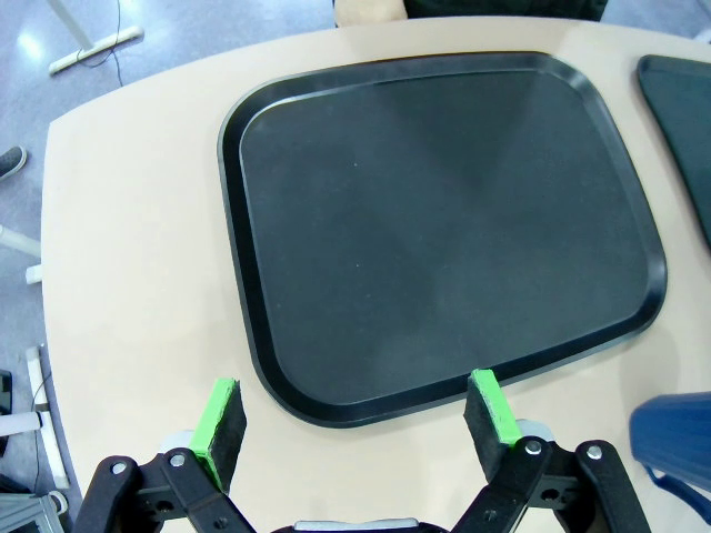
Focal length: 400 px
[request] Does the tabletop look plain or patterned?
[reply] Plain and smooth
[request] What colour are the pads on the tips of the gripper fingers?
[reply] The pads on the gripper's fingertips are bright green.
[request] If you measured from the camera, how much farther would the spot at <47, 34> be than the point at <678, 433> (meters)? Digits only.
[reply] 1.167
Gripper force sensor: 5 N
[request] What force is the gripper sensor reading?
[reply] The gripper force sensor reads 5 N.
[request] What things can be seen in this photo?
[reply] There are two dark trays and a blue object on a table, with gripper fingers in front and part of a shoe on the floor.
